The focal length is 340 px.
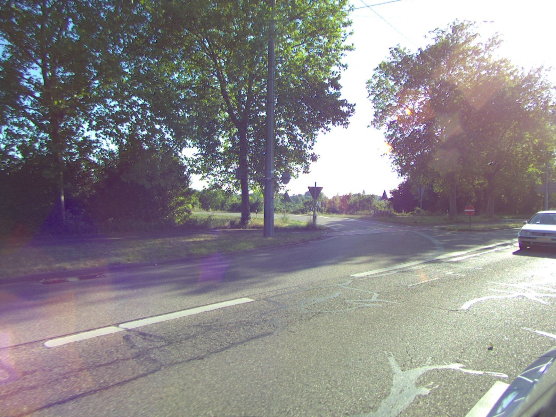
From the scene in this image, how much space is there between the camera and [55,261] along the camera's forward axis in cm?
788

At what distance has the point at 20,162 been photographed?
14135 millimetres

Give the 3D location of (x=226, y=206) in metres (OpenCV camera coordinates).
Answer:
(-9.39, -0.30, 61.36)

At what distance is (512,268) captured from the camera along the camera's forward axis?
28.8 ft

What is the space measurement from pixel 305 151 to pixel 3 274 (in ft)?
62.4

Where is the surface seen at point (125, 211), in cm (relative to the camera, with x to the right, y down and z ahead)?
(-943, 20, 2062)

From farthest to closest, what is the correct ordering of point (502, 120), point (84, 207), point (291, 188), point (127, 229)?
1. point (502, 120)
2. point (291, 188)
3. point (84, 207)
4. point (127, 229)

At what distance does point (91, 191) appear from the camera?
56.2 ft

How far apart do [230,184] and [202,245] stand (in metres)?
13.2

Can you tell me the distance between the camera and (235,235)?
1621cm

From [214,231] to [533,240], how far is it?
528 inches

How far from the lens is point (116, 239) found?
1360 centimetres

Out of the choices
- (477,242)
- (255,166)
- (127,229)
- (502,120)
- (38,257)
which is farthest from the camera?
(502,120)

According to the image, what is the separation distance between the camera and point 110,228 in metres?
16.4

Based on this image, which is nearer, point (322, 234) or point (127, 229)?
point (127, 229)

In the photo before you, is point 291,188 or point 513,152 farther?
point 513,152

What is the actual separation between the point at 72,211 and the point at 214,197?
5399 cm

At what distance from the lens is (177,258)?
367 inches

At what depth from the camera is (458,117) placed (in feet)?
99.9

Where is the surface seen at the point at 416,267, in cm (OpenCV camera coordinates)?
(340, 139, 881)

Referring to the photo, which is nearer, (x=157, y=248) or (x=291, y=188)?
(x=157, y=248)

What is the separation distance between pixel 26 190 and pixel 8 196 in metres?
0.70

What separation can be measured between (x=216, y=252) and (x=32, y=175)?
9.91 meters
